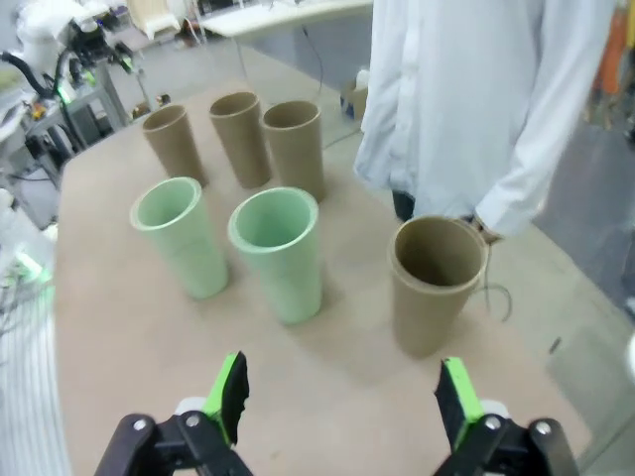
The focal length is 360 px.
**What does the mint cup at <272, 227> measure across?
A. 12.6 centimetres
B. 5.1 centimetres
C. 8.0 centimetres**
C. 8.0 centimetres

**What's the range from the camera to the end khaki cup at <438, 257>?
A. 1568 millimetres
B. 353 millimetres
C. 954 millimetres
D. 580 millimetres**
B. 353 millimetres

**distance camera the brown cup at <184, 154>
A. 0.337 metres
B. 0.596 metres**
B. 0.596 metres

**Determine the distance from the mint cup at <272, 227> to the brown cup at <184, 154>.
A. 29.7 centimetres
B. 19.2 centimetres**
A. 29.7 centimetres

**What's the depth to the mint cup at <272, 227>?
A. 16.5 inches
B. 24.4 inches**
A. 16.5 inches

